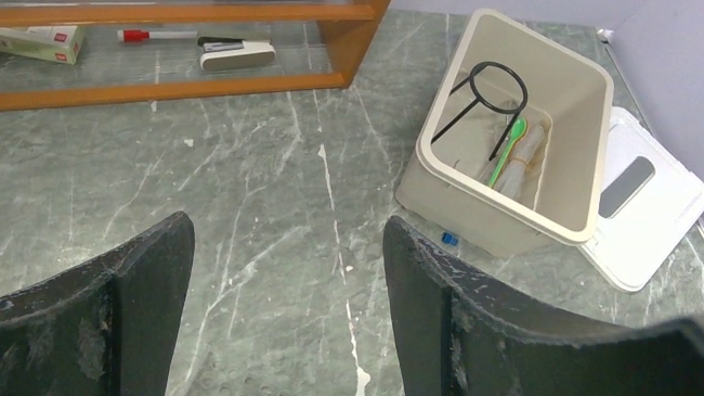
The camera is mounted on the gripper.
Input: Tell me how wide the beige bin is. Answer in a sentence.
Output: Width-wise, the beige bin comes in at 8.5 in.
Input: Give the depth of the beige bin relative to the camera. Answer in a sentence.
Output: From where the picture was taken, the beige bin is about 21.0 in away.
